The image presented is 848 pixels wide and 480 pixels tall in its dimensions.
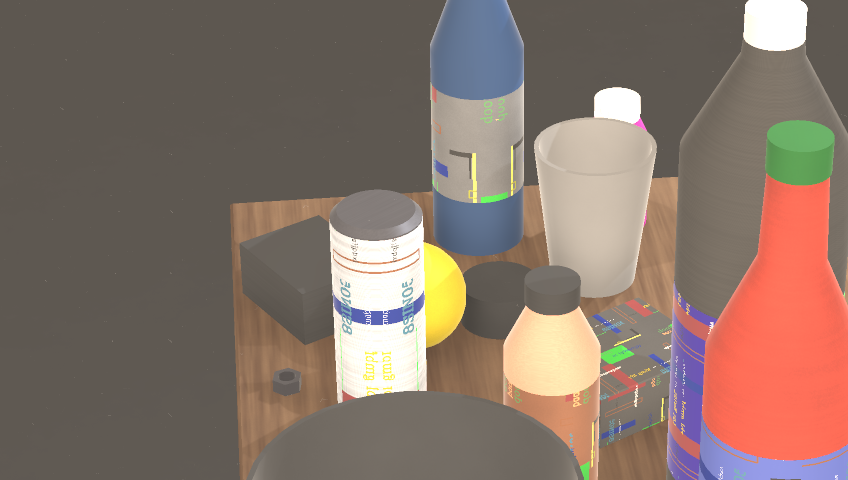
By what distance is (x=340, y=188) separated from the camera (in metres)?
3.329

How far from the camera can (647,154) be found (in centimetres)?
150.3

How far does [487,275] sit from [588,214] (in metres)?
0.074

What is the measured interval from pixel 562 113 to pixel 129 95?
0.650 meters

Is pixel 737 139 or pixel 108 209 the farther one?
pixel 108 209

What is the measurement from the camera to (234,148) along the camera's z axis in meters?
3.435

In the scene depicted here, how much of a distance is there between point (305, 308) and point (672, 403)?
28.7 cm

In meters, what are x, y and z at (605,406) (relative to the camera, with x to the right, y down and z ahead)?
(0.104, 0.095, 1.364)

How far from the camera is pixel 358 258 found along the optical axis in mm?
1340

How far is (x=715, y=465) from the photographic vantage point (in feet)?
3.731

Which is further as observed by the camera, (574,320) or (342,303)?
(342,303)

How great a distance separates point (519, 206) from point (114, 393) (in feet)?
4.678

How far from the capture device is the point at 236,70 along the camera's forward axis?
364.9cm

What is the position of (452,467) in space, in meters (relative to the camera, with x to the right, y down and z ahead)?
(0.015, 0.122, 1.282)

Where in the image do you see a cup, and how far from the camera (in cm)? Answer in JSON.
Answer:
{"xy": [595, 204], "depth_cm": 147.3}

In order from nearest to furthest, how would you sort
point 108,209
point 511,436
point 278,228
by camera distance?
point 511,436 → point 278,228 → point 108,209

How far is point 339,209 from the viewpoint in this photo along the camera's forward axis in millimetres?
1353

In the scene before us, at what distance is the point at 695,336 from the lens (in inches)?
48.22

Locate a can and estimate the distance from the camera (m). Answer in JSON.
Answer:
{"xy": [378, 294], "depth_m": 1.350}
